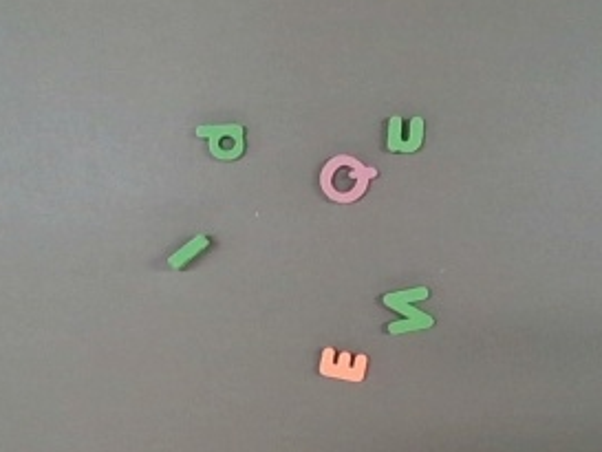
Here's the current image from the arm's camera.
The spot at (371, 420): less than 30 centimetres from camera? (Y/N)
N
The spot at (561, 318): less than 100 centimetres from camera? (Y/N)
Y
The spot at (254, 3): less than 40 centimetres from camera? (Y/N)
N
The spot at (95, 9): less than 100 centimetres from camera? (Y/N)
Y
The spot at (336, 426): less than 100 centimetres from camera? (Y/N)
Y
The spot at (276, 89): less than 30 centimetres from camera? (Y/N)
N
